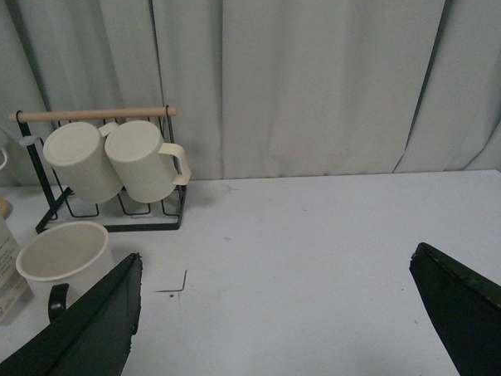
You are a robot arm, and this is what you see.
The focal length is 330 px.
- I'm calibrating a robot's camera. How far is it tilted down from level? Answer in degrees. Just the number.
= 32
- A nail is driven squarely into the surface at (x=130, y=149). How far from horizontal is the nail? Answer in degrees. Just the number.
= 60
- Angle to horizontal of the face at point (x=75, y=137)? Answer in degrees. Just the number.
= 32
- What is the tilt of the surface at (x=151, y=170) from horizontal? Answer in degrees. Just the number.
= 75
